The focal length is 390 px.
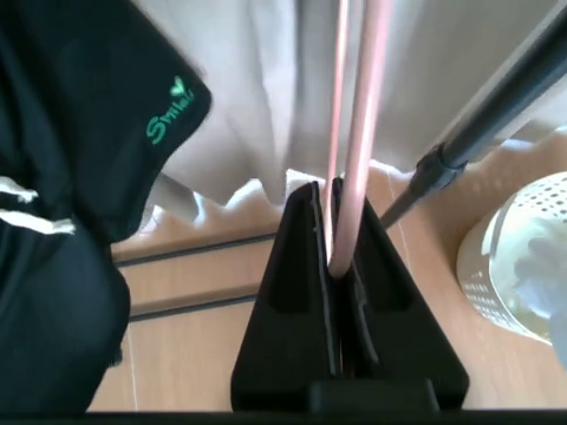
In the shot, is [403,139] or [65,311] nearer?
[65,311]

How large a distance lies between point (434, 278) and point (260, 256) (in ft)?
1.70

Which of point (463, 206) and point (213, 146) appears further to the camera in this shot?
point (463, 206)

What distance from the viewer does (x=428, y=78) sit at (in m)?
0.66

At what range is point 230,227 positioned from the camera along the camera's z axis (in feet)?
3.94

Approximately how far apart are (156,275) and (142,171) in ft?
2.64

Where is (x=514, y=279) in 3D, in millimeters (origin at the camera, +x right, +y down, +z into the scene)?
(650, 188, 1056)

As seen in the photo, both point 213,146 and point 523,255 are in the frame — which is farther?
point 523,255

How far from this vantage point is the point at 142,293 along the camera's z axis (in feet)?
3.88

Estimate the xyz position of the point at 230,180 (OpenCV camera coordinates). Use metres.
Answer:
(-0.129, -0.080, 0.946)

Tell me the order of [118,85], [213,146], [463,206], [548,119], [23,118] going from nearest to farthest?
[23,118], [118,85], [213,146], [548,119], [463,206]

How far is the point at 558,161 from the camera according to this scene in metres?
1.17

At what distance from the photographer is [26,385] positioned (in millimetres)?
419

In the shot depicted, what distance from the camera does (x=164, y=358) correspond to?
1.13 metres

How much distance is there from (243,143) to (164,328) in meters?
0.68

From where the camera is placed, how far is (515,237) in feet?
3.59

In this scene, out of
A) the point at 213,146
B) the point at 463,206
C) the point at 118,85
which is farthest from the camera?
the point at 463,206

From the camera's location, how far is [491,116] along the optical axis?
0.646 feet

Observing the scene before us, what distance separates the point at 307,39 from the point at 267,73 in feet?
0.33

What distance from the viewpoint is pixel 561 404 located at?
101.7 cm

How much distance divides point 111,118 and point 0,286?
18.0 cm

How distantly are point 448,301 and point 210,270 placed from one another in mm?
708

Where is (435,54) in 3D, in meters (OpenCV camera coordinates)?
(0.240, -0.250, 0.599)
